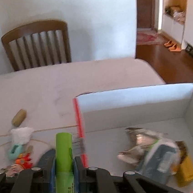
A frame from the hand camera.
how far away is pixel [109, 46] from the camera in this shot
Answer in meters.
1.35 m

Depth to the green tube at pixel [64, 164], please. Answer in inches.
5 in

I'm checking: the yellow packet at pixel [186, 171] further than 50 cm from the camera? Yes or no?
no

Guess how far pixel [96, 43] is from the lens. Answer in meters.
1.31 m

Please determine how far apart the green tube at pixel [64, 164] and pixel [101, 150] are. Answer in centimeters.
23 cm

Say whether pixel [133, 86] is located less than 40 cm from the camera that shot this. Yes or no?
no

